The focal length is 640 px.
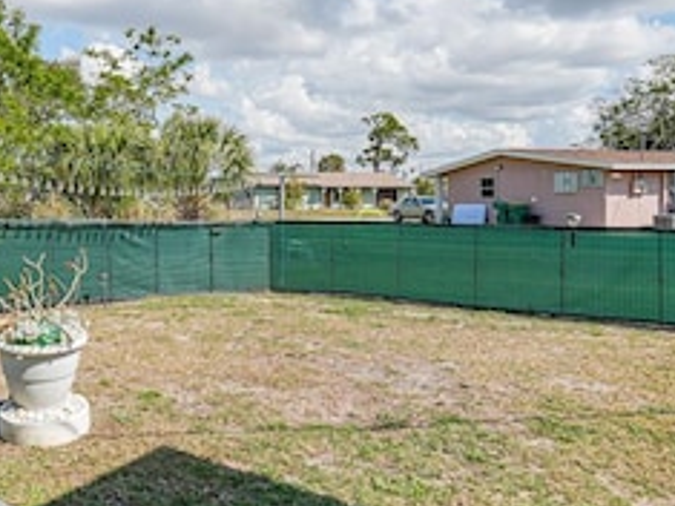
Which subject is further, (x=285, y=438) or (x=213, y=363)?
(x=213, y=363)

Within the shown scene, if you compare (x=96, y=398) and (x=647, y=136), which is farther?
(x=647, y=136)

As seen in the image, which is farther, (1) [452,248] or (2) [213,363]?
(1) [452,248]

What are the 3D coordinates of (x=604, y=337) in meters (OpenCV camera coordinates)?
(3.04, 1.01, 9.55)

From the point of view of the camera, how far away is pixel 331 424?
518cm

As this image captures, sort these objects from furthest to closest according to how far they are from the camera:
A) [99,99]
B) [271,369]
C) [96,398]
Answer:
[99,99] → [271,369] → [96,398]

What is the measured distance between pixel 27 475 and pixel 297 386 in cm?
294

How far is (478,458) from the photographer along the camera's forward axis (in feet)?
15.6

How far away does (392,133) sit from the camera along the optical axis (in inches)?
2136

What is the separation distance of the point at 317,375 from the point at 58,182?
38.6 ft

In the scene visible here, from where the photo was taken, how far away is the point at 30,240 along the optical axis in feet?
28.3

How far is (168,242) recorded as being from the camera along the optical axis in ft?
37.1

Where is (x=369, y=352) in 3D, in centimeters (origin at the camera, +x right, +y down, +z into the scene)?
(20, 111, 787)

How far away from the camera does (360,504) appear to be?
12.5 ft

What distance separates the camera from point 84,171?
1540cm

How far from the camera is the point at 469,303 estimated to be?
11671 millimetres

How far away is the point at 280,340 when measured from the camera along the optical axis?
323 inches

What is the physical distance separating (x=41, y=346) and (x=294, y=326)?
5407mm

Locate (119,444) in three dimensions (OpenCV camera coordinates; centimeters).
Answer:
(-152, 132, 424)

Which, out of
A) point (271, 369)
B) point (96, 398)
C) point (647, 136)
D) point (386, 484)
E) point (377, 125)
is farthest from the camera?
point (377, 125)

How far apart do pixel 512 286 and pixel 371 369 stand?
4.93 meters

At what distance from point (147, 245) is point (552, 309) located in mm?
6390

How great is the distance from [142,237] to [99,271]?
3.58 ft
